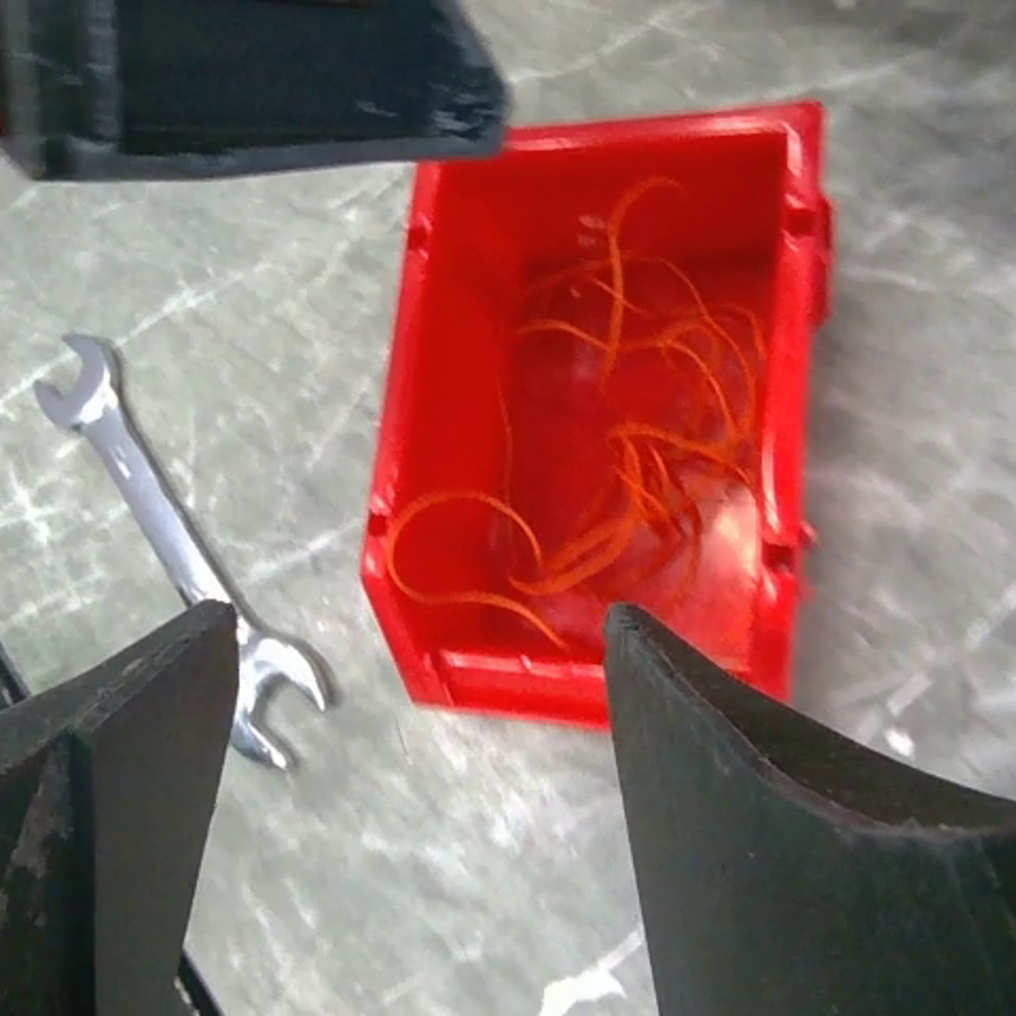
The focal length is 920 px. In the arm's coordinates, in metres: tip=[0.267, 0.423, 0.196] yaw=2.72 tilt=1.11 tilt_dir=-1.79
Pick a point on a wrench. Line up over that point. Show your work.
Wrench: pixel (87, 411)
Going straight down, the gripper lands at: (645, 657)
Gap right in the image ≈ -0.247 m
Gap up in the image ≈ 0.114 m
Image right, in the arm's axes = (cos(yaw), sin(yaw)) = (cos(2.72), sin(2.72)) = (-0.912, 0.409)
Image up, in the arm's axes = (-sin(yaw), cos(yaw)) = (-0.409, -0.912)
Move = gap right * image right + gap up * image up = -0.247 * (-0.912, 0.409) + 0.114 * (-0.409, -0.912) = (0.179, -0.205) m
New position = tip + move = (0.267, 0.423) + (0.179, -0.205) = (0.446, 0.218) m
Length of the move = sqrt(0.179^2 + (-0.205)^2) = 0.272 m
Already lined up (within 0.02 m)? 0.272 >= 0.02, so no
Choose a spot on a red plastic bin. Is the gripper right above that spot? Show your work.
Red plastic bin: pixel (511, 210)
Going straight down, the gripper lands at: (645, 657)
Gap right in the image ≈ -0.025 m
Gap up in the image ≈ 0.142 m
Image right, in the arm's axes = (cos(yaw), sin(yaw)) = (cos(2.72), sin(2.72)) = (-0.912, 0.409)
Image up, in the arm's axes = (-sin(yaw), cos(yaw)) = (-0.409, -0.912)
Move = gap right * image right + gap up * image up = -0.025 * (-0.912, 0.409) + 0.142 * (-0.409, -0.912) = (-0.035, -0.140) m
New position = tip + move = (0.267, 0.423) + (-0.035, -0.140) = (0.232, 0.283) m
Length of the move = sqrt((-0.035)^2 + (-0.140)^2) = 0.144 m
Lined up (within 0.02 m)? 0.144 >= 0.02, so no
